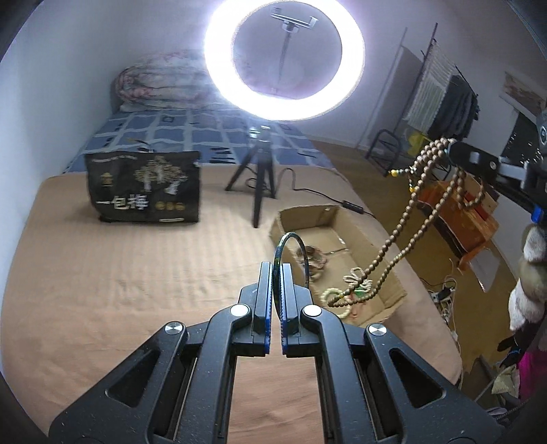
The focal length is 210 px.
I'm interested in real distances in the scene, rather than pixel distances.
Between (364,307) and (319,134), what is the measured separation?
1.84 metres

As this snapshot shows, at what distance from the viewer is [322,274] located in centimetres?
38.6

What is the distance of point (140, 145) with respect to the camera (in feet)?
1.92

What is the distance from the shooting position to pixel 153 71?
0.70 m

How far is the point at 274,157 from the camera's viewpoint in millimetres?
722

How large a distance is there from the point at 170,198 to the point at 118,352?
0.28m

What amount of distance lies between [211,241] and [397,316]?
411mm

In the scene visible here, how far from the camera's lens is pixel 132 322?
230 mm

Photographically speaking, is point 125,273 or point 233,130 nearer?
point 125,273

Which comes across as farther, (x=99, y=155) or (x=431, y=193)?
(x=431, y=193)

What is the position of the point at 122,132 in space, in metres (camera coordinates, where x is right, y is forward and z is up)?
(-0.615, 0.639, 0.337)

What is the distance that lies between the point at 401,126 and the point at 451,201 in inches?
47.45

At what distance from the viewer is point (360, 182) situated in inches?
59.11

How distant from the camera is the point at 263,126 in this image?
0.37 meters

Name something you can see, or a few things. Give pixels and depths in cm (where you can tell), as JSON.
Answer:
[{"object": "folded floral quilt", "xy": [161, 82], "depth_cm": 76.7}, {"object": "cardboard box", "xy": [372, 249], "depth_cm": 39.4}, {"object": "bed", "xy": [103, 280], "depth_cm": 25.4}, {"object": "lit ring light", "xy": [284, 58]}, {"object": "clothes rack", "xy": [444, 99]}, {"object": "small black tripod", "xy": [261, 174], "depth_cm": 41.3}]

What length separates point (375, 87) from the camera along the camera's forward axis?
1.62 meters

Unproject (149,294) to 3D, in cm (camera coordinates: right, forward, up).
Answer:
(-19.6, 27.2, -12.4)

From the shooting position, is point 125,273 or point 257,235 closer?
point 125,273
